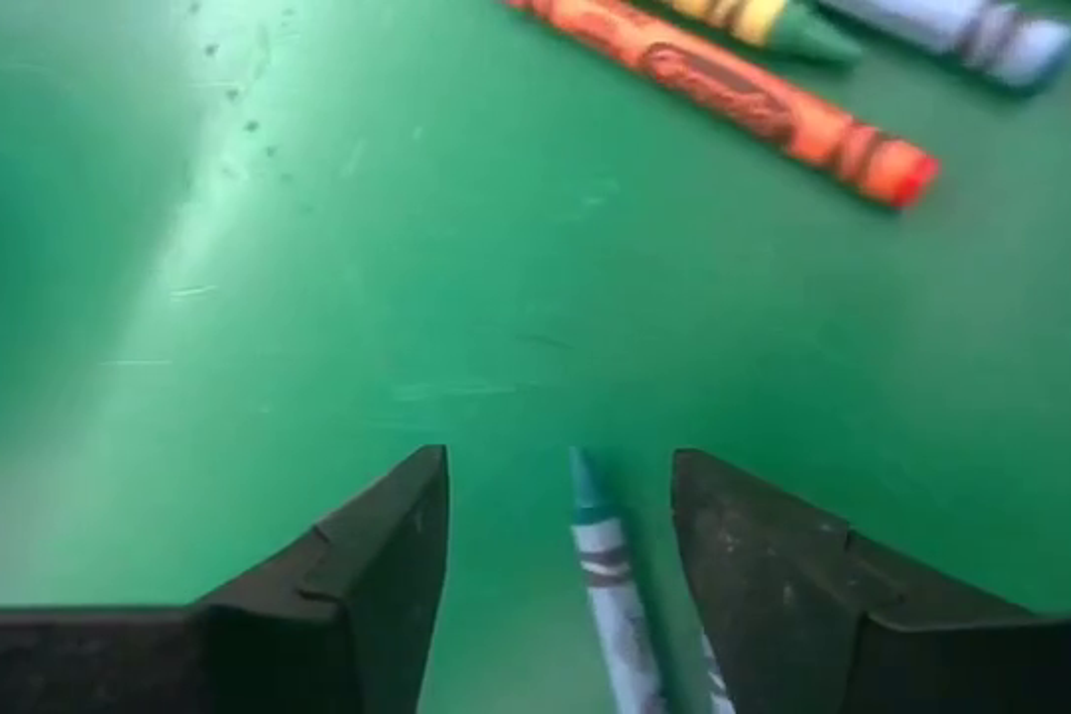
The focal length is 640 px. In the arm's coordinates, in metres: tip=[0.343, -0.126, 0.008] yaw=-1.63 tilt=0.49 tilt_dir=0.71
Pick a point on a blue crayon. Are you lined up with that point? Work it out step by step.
Blue crayon: at (1006, 42)
Going straight down, the gripper lands at: (581, 462)
Error right in the image ≈ 0.064 m
Error up in the image ≈ 0.064 m
Image right, in the arm's axes = (cos(yaw), sin(yaw)) = (cos(-1.63), sin(-1.63)) = (-0.059, -0.998)
Image up, in the arm's axes = (-sin(yaw), cos(yaw)) = (0.998, -0.059)
Move = error right × image right + error up × image up = 0.064 × (-0.059, -0.998) + 0.064 × (0.998, -0.059) = (0.060, -0.068) m
New position = tip + move = (0.343, -0.126) + (0.060, -0.068) = (0.403, -0.194) m
Length of the move = √(0.060² + (-0.068)²) = 0.091 m
Lined up (within 0.02 m)? 0.091 ≥ 0.02, so no
